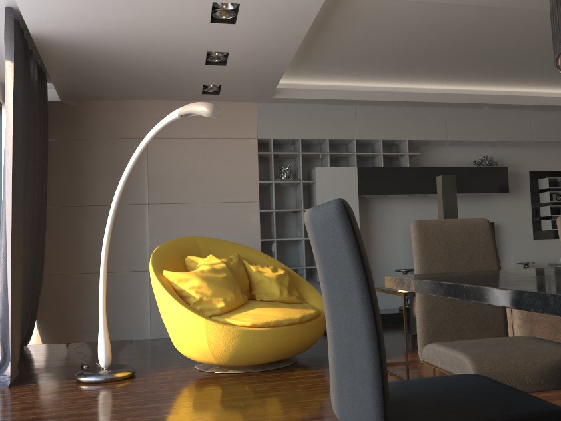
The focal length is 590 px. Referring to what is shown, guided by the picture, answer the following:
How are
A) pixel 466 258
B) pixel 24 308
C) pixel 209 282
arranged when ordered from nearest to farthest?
pixel 466 258
pixel 209 282
pixel 24 308

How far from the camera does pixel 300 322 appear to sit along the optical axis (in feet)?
14.1

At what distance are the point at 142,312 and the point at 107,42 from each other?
110 inches

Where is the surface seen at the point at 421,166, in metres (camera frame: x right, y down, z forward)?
(1.75, -0.55, 7.18)

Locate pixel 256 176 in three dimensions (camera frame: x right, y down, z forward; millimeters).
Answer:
(-253, -368, 6454)

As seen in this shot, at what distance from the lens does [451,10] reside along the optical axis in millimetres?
4493

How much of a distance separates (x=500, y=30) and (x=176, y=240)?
328 cm

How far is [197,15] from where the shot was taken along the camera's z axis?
4.11m

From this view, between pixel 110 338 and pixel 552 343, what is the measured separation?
16.4ft

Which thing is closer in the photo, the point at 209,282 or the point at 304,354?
the point at 209,282

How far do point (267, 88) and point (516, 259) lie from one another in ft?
12.7

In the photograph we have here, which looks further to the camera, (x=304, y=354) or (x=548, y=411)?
(x=304, y=354)

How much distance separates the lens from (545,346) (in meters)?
1.98

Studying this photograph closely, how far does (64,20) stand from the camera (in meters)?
4.19

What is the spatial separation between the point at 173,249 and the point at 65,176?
7.12ft

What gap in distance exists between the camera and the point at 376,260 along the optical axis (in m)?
7.00

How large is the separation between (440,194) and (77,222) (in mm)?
4130

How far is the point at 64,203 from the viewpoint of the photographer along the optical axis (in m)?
6.25

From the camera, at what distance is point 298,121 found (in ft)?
21.6

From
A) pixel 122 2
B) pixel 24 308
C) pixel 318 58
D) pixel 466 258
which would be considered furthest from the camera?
pixel 318 58

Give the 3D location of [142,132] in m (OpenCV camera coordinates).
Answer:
(-1.44, -0.82, 6.30)

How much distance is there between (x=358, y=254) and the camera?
47.3 inches
